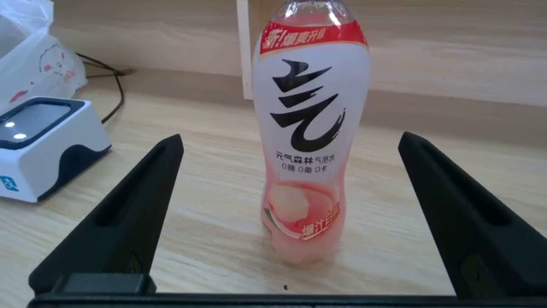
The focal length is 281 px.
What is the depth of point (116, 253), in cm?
6.9
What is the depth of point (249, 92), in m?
0.478
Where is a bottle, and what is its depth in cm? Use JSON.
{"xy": [308, 136], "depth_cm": 14.7}
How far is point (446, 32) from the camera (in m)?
0.405
